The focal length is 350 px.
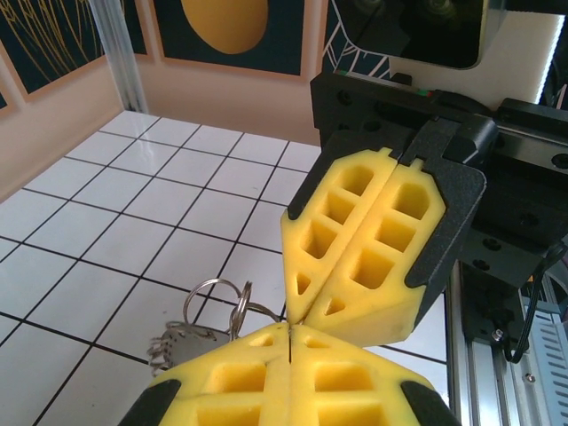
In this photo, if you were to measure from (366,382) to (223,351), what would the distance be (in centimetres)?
3.0

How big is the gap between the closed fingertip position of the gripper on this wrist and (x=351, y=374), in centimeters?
2.5

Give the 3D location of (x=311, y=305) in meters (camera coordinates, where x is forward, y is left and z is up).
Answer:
(0.106, -0.009, -0.027)

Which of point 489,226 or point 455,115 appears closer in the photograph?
point 455,115

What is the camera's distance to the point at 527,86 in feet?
0.365

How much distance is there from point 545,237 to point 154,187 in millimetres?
584

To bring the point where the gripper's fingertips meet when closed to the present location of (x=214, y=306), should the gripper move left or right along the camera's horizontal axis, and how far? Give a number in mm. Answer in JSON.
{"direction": "left", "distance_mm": 88}

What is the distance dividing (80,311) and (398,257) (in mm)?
454

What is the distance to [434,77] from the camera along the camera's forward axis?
0.426 feet

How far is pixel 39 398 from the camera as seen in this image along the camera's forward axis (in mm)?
364

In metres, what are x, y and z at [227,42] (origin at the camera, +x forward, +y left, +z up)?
(0.707, 0.111, 0.350)

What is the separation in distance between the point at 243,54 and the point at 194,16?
119 millimetres

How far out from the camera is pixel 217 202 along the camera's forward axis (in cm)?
58.8

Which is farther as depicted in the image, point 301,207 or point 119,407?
point 119,407

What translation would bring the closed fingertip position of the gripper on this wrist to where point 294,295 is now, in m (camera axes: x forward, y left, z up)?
(0.014, -0.002, 0.010)

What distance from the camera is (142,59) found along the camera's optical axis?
78.7 cm

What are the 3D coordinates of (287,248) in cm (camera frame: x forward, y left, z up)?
(11.5, -0.2, -1.1)

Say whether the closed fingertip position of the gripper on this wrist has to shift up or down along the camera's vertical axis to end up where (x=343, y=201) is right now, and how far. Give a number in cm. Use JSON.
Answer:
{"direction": "up", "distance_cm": 3.8}

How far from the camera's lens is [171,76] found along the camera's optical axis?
79.4 centimetres

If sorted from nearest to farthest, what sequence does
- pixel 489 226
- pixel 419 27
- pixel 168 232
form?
pixel 419 27, pixel 489 226, pixel 168 232

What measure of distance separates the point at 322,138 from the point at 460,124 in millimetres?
61

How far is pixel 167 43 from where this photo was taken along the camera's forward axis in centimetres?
74.5

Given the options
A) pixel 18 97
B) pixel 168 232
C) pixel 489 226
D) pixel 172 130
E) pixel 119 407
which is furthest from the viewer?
pixel 172 130

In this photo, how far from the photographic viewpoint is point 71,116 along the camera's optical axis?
2.332 feet

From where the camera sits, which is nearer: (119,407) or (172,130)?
(119,407)

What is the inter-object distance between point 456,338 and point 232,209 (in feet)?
1.201

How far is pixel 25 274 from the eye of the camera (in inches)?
18.68
